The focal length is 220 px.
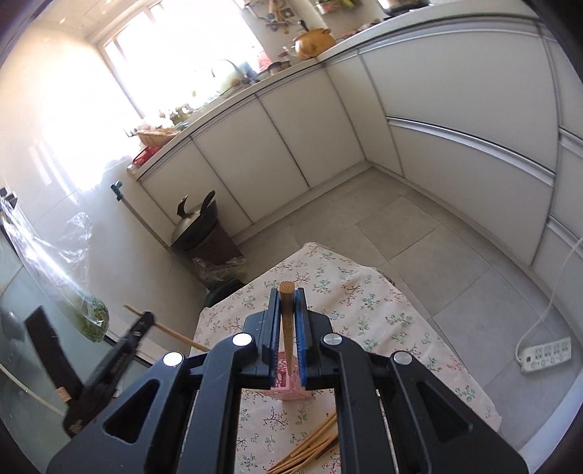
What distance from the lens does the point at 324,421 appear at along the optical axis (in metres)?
0.297

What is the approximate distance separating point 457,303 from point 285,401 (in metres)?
0.578

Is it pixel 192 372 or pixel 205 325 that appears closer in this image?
pixel 192 372

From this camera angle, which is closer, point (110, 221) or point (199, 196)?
point (110, 221)

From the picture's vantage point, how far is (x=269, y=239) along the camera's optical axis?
132.7cm

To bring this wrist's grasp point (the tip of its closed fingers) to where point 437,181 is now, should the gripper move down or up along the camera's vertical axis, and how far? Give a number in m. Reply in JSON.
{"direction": "up", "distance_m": 0.268}

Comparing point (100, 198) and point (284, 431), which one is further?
point (100, 198)

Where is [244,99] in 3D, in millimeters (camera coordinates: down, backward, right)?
(-715, -960, -221)

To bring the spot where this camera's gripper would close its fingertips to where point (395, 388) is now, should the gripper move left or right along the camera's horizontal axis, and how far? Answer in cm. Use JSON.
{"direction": "right", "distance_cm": 3.3}

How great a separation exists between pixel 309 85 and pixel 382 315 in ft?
3.694

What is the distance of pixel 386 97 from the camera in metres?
0.678

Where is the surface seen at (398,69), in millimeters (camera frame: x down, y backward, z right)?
(-557, -500, 359)

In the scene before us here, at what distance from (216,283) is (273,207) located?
572 millimetres

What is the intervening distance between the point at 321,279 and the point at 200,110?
1541mm

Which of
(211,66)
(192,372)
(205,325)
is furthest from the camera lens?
(211,66)

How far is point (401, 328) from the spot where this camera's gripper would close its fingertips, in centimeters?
33.7

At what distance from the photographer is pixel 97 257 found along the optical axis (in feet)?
1.874

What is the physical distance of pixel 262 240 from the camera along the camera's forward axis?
1.354 m

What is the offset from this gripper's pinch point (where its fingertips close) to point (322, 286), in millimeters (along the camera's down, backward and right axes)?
(72, -397, 82)

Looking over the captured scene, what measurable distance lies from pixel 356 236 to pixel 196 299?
0.848 m

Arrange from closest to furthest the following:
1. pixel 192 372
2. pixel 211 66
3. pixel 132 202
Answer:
pixel 192 372 → pixel 132 202 → pixel 211 66

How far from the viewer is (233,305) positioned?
24.93 inches

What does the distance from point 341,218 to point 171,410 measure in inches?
45.08

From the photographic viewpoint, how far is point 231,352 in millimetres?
68

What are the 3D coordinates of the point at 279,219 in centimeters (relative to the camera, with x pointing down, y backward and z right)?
(-13.4, -140.3, -5.2)

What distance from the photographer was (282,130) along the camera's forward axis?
1091 millimetres

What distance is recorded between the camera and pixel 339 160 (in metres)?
1.256
